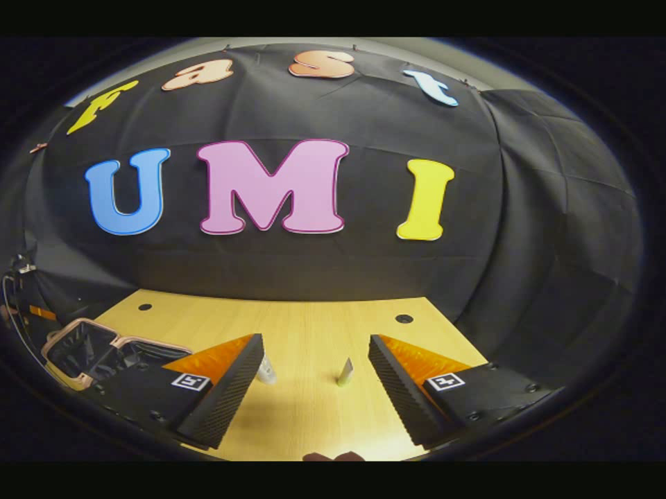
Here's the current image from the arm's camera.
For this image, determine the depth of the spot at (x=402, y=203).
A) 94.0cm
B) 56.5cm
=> B)
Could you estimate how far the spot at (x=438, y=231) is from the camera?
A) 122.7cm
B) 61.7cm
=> B)
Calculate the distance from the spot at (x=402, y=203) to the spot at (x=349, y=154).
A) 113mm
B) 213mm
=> B)
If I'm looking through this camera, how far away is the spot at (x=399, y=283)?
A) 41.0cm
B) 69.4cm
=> B)
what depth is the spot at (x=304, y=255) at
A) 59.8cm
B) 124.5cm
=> A)
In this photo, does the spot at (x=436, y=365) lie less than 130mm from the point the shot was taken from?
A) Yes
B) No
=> A)
